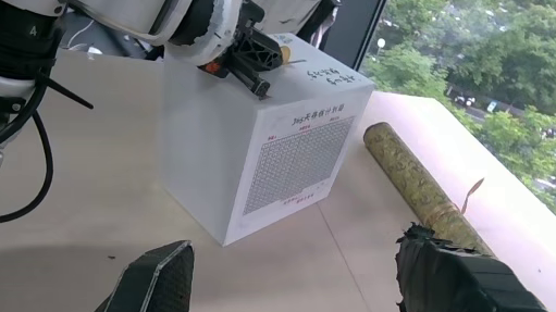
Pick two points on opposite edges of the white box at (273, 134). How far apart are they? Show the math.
Actual span ≈ 19.7 cm
Endpoints: (161, 157), (360, 118)
Apparent span = √((360 − 161)² + (157 − 118)²) = 203 px
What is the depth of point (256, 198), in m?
0.390
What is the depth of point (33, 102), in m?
0.243
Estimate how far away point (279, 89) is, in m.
0.350
